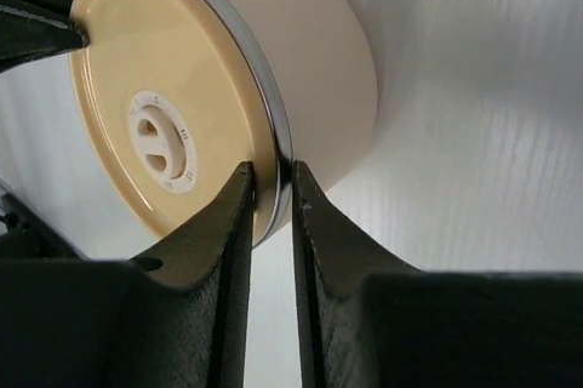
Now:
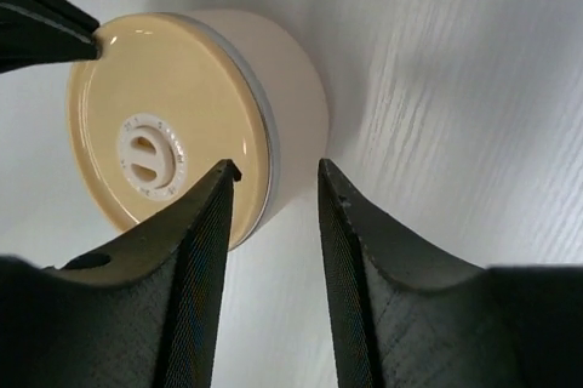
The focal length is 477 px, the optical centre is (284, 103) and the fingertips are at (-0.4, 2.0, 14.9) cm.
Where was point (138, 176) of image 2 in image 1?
[152, 165]
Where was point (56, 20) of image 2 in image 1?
[18, 6]
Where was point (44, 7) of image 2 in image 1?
out of view
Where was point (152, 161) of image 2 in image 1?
[158, 146]
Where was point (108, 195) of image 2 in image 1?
[131, 188]
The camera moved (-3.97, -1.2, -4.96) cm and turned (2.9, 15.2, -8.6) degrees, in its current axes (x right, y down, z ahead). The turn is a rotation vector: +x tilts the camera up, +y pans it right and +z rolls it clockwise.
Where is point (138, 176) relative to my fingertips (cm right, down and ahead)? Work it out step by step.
In image 1: (152, 165)
Lens distortion: small
With the camera's turn undone = (152, 165) rotated by (-2.9, -15.2, 8.6) degrees = (-11, 165)
Shift in x = -11 − 138 = -149 px
Pixels from centre = -11 − 284 = -295 px
Depth = (focal length × move right − pixels from centre × move ahead) / shift = (477 × (-3.97) − (-295) × (-4.96)) / (-149) = (-1893.69 − 1463.2) / (-149) = -3356.89 / (-149) = 22.5 cm
Right of the camera = (x − centre x) × depth / focal length = (138 − 284) × 22.5 / 477 = -6.9 cm
Down from the camera = (y − centre y) × depth / focal length = (176 − 103) × 22.5 / 477 = 3.4 cm
Offset = (right, down, depth) − fingertips = (-6.9, 3.4, 22.5) − (-0.4, 2.0, 14.9) = (-6.5, 1.4, 7.6) cm
Between the fingers? no
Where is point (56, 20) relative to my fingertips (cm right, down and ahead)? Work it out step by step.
In image 1: (18, 6)
Lens distortion: small
With the camera's turn undone = (18, 6) rotated by (-2.9, -15.2, 8.6) degrees = (-155, -44)
Shift in x = -155 − 56 = -211 px
Pixels from centre = -155 − 284 = -439 px
Depth = (focal length × move right − pixels from centre × move ahead) / shift = (477 × (-3.97) − (-439) × (-4.96)) / (-211) = (-1893.69 − 2177.44) / (-211) = -4071.13 / (-211) = 19.3 cm
Right of the camera = (x − centre x) × depth / focal length = (56 − 284) × 19.3 / 477 = -9.2 cm
Down from the camera = (y − centre y) × depth / focal length = (20 − 103) × 19.3 / 477 = -3.4 cm
Offset = (right, down, depth) − fingertips = (-9.2, -3.4, 19.3) − (-0.4, 2.0, 14.9) = (-8.8, -5.4, 4.4) cm
Between the fingers? no
